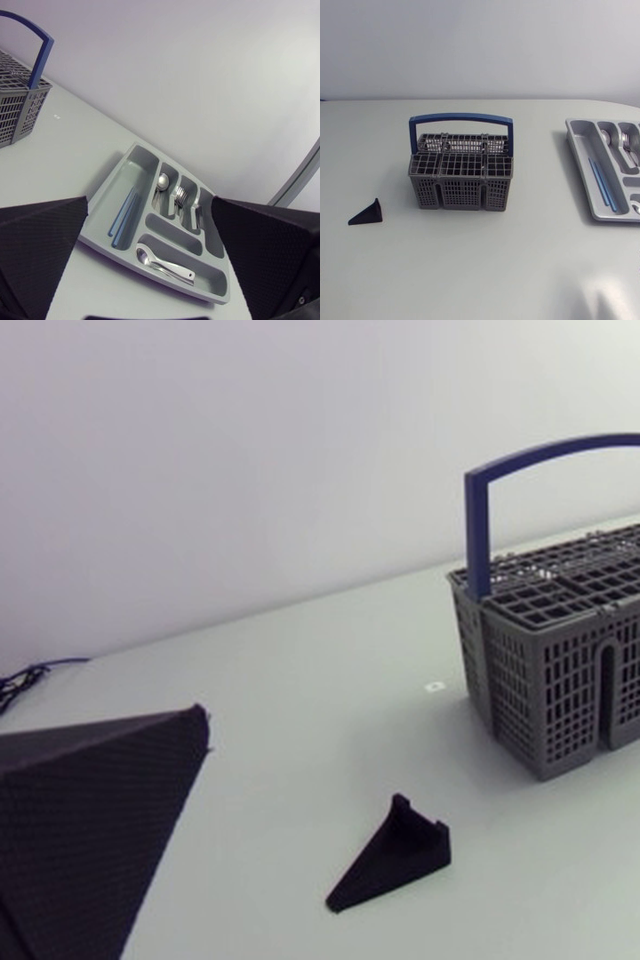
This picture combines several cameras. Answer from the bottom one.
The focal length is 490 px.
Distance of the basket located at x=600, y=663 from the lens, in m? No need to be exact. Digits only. 0.28
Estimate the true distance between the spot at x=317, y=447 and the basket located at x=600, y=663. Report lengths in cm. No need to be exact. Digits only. 60
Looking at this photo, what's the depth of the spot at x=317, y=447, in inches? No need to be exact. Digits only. 29
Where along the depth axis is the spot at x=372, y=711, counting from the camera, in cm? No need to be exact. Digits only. 46
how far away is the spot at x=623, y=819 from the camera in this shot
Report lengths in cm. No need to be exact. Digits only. 25
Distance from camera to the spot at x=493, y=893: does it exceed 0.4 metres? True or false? false
